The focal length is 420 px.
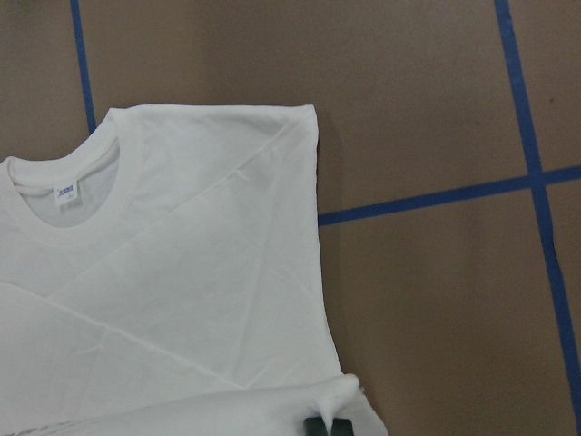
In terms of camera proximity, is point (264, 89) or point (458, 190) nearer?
point (458, 190)

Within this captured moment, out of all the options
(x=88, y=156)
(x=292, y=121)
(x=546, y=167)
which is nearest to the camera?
(x=546, y=167)

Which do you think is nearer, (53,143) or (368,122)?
(368,122)

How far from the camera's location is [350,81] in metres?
0.364

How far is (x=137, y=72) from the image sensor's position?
42.3 cm

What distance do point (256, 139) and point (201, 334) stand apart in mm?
189

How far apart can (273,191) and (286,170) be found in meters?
0.022

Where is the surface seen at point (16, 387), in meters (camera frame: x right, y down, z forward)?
(-0.301, 0.187, 0.457)

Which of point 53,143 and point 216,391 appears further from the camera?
point 53,143

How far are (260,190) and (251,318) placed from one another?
0.383 ft

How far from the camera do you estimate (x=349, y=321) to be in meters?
0.362

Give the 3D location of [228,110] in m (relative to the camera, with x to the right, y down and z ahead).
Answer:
(-0.059, -0.099, 0.392)

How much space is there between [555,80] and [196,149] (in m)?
0.306

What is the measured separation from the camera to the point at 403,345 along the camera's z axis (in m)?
0.349

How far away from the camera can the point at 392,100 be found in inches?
13.94

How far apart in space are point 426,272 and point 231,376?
0.654ft

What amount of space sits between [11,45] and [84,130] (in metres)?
0.142

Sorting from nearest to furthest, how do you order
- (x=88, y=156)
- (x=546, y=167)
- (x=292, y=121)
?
1. (x=546, y=167)
2. (x=292, y=121)
3. (x=88, y=156)

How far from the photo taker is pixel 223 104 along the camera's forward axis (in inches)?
15.63

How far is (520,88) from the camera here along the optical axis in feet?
1.074

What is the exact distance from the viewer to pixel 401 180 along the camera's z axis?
13.83 inches

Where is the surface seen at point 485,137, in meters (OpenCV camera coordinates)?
(0.154, -0.063, 0.334)

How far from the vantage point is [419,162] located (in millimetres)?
347
